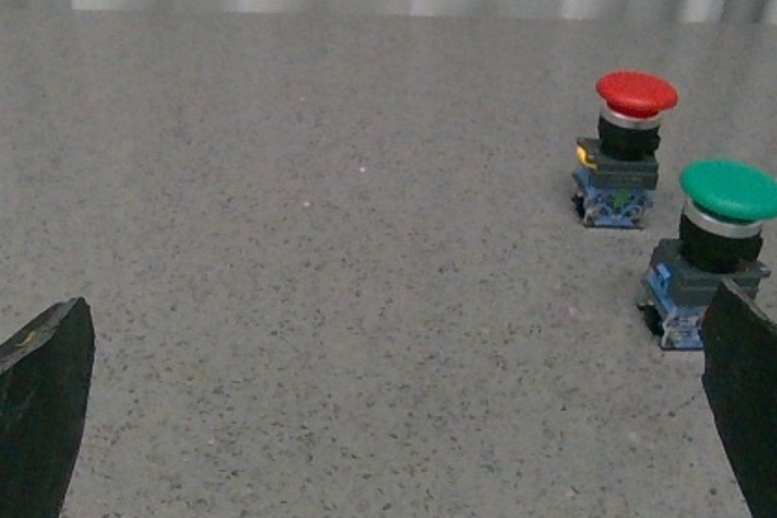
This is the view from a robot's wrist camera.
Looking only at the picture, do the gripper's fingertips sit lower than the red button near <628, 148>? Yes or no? yes
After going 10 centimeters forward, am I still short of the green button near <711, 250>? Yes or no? yes
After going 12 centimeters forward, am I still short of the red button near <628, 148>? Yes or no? yes
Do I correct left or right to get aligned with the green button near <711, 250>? right
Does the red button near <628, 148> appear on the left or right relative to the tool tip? right
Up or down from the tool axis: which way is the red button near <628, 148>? down
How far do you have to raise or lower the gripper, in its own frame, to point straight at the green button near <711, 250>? 10.4 centimeters down
